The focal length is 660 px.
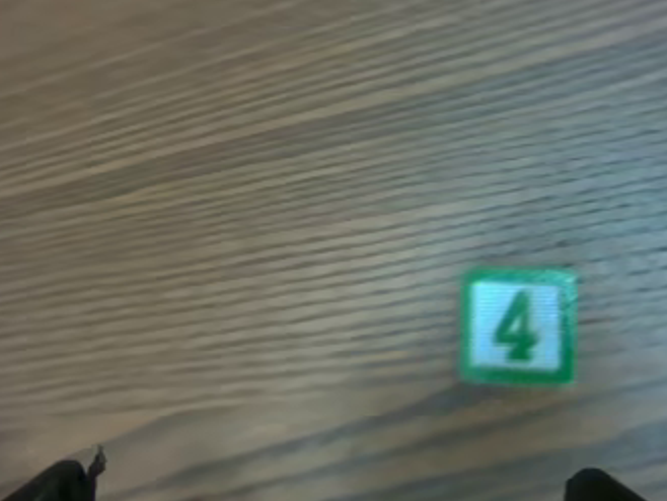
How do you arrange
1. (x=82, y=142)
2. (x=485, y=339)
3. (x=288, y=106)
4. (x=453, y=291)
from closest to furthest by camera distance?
(x=485, y=339), (x=453, y=291), (x=288, y=106), (x=82, y=142)

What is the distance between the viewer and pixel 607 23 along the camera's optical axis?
20.2cm

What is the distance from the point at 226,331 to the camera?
22.9 cm

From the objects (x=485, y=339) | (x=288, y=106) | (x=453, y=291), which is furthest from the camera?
(x=288, y=106)

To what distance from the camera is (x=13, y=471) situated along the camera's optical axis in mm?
249

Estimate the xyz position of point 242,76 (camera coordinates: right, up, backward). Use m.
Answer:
(-0.033, 0.063, -0.241)

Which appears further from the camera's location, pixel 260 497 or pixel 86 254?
pixel 86 254

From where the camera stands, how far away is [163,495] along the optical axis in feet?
0.748

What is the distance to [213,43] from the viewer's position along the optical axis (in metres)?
0.246

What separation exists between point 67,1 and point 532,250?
0.210 metres

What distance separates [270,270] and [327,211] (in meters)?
0.028

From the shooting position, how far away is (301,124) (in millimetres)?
230

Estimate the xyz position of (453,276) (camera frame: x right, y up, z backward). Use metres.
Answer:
(0.038, -0.008, -0.207)

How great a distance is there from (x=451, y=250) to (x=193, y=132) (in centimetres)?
10.5

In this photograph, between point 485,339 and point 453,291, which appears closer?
point 485,339

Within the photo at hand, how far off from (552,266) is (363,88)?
86 mm

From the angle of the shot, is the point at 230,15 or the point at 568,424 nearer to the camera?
the point at 568,424

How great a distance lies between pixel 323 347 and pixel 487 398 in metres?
0.055

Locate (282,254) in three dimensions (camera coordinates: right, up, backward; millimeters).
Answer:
(-17, -1, -226)

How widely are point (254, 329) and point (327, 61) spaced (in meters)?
0.096

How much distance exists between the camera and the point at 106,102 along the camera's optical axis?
0.847 feet

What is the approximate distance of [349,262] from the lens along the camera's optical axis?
0.716 feet

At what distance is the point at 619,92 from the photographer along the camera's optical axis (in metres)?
0.198
